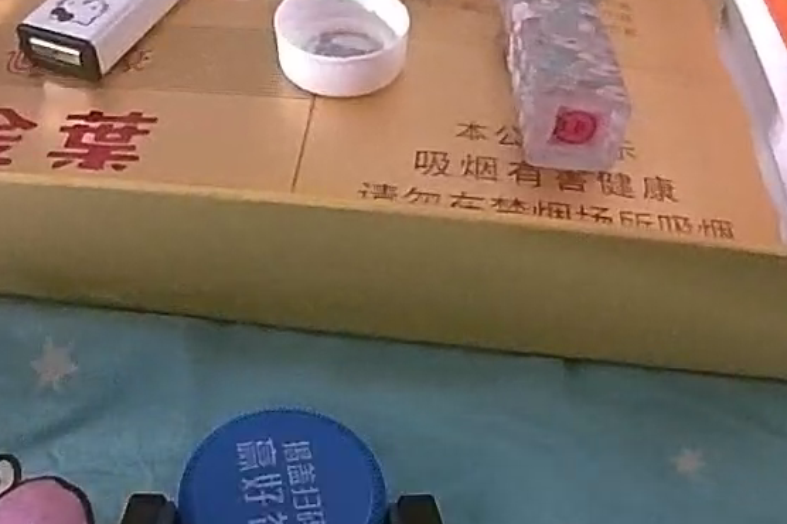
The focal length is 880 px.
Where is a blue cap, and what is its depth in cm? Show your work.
Position in the image: (285, 509)
Edges: (179, 514), (387, 514)
Size in pixels = 387 - 179 = 208 px
Real size ~ 2.8 cm
Distance = focal length * real size / size in pixels = 880 * 2.8 / 208 = 11.8 cm
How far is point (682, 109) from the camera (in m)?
0.188
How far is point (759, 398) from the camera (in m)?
0.139
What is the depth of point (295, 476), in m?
0.120
